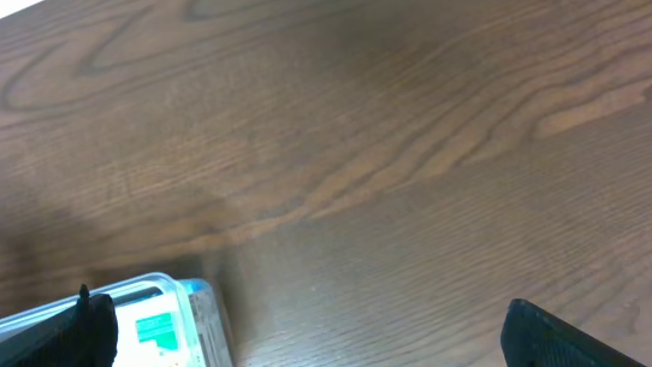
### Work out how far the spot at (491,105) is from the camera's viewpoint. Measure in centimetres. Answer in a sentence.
From where the picture was taken, the spot at (491,105) is about 37.1 centimeters away.

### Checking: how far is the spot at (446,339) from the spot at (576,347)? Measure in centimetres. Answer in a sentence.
The direct distance between the spot at (446,339) and the spot at (576,347) works out to 29.7 centimeters.

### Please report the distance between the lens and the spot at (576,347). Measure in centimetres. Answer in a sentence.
From where the picture was taken, the spot at (576,347) is about 7.4 centimeters away.

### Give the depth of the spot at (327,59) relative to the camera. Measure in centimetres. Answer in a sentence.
From the lens, the spot at (327,59) is about 39.4 centimeters away.

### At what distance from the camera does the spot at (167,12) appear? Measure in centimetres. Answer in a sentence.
The z-distance from the camera to the spot at (167,12) is 42.0 centimeters.

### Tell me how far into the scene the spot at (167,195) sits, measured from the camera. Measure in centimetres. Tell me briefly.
The spot at (167,195) is at a depth of 38.9 centimeters.

